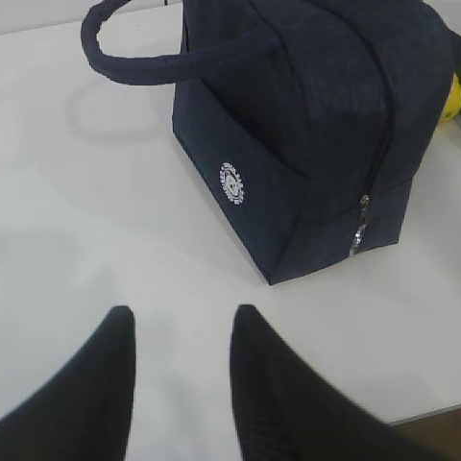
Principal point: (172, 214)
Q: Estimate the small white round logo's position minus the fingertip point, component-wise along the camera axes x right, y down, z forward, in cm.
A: 4.5, -6.2, 26.1
